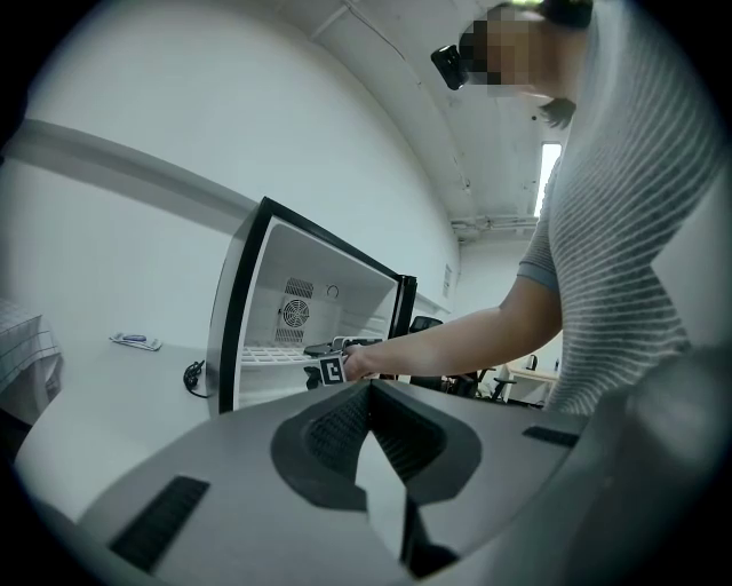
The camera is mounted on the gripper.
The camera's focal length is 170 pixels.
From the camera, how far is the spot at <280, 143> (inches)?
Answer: 28 inches
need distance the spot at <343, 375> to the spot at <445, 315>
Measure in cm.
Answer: 337 centimeters
